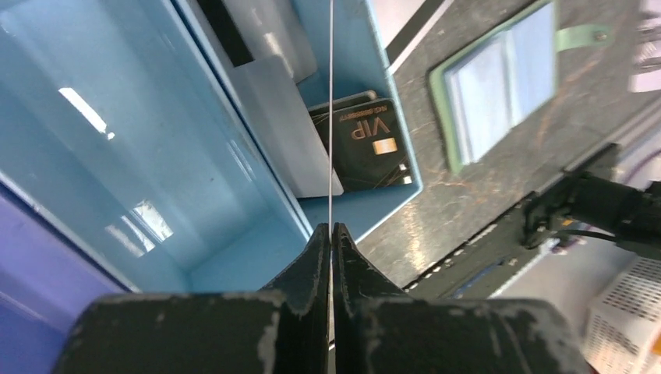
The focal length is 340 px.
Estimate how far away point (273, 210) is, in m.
0.229
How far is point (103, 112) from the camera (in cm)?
16.7
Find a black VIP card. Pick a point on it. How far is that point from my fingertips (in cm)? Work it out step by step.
Where the fingertips would meet: pixel (331, 230), depth ≈ 14.9 cm
Black VIP card: pixel (370, 157), depth ≈ 18.9 cm
Ahead = object depth - fingertip depth = 18.9 - 14.9 = 4.0 cm
Right of the fingertips ≈ 2.1 cm
Down from the fingertips ≈ -3.6 cm
Distance = sqrt(ahead^2 + right^2 + down^2) = sqrt(4.0^2 + 2.1^2 + (-3.6)^2) = 5.8 cm
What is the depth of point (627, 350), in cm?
61.9
